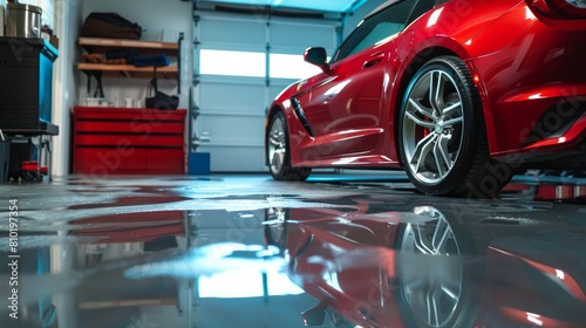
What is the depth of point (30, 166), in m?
3.82
